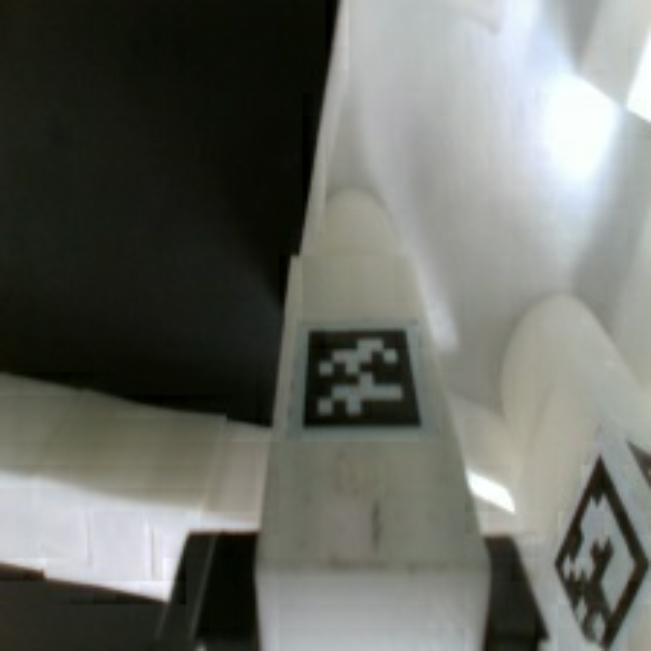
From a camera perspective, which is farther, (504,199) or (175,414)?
(175,414)

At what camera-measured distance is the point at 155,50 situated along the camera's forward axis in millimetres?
137

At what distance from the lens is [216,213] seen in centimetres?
14.8

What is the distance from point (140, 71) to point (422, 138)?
0.085 metres

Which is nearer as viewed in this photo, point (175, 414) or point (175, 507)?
point (175, 507)

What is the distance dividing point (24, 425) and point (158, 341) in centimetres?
4.4

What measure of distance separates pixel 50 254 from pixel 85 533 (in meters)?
0.053

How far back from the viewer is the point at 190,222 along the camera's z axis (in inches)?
5.86

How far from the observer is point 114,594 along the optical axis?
0.185m

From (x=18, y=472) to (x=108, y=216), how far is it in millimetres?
52

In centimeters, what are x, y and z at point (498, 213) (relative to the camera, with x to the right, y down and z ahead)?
(5.2, -1.9, 14.3)

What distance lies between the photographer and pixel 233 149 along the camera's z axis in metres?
0.143

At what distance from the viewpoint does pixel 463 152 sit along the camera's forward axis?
0.457 feet

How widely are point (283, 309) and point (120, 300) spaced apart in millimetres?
55

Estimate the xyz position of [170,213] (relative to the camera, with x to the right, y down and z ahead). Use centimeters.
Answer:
(-5.2, -1.9, 14.8)

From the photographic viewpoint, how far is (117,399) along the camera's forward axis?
0.164 m

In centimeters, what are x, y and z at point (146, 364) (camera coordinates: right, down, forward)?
(-6.4, 0.9, 16.2)

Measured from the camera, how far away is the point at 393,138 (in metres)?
0.139

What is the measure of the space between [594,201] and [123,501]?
0.153 m

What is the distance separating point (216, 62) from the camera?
13.7 cm
